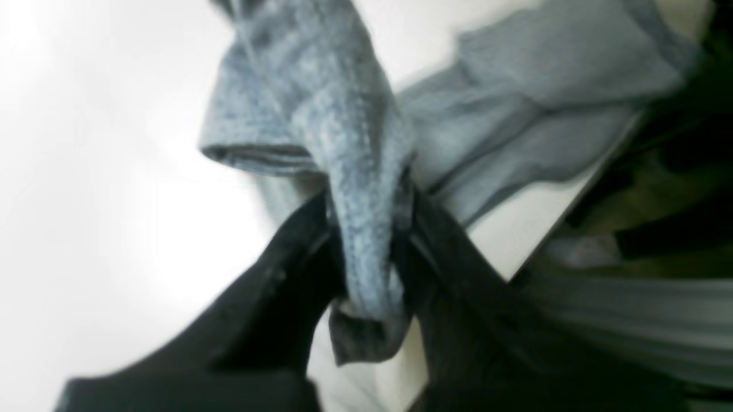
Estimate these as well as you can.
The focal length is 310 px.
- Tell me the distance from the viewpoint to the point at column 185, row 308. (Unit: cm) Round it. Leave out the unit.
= 23
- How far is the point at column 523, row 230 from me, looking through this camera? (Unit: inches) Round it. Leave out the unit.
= 11
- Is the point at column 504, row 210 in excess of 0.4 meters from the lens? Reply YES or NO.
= NO
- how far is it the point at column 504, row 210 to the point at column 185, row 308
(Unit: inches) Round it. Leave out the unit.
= 11
